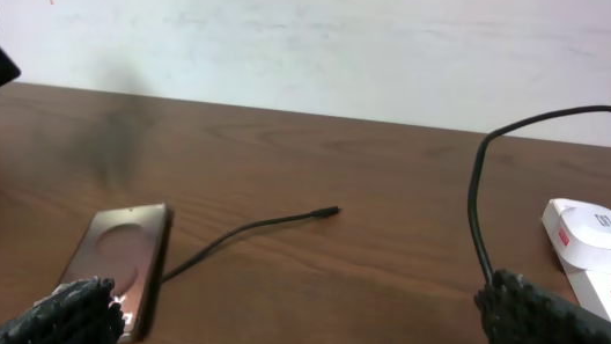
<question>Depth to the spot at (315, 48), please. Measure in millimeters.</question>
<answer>571 mm</answer>
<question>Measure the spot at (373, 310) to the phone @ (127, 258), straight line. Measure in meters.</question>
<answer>0.224 m</answer>
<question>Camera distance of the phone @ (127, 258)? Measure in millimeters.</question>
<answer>340 mm</answer>
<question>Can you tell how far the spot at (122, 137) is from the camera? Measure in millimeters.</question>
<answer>566 mm</answer>
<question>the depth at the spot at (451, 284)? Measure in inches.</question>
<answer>12.4 in</answer>
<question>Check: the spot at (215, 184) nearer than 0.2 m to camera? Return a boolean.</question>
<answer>false</answer>
